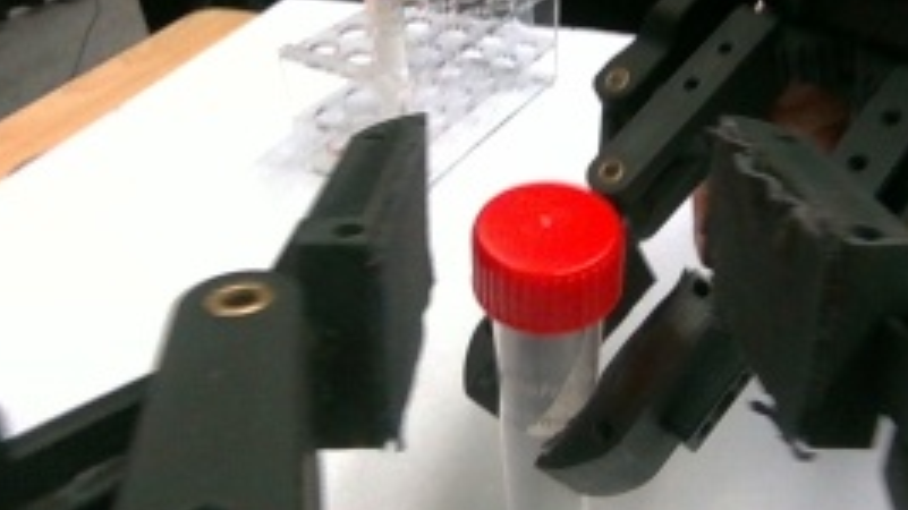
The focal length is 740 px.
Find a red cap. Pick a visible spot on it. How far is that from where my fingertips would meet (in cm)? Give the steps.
Where the fingertips would meet: pixel (565, 199), depth ≈ 11.4 cm
Red cap: pixel (545, 226), depth ≈ 10.5 cm
Forward = object depth - fingertip depth = 10.5 - 11.4 = -0.9 cm
Right of the fingertips ≈ -0.3 cm
Down from the fingertips ≈ 0.3 cm
Straight-line distance = √(forward² + right² + down²) = √((-0.9)² + (-0.3)² + 0.3²) = 1.0 cm
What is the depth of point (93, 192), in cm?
40.2
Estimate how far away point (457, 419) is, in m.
0.27
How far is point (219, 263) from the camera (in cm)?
34.9
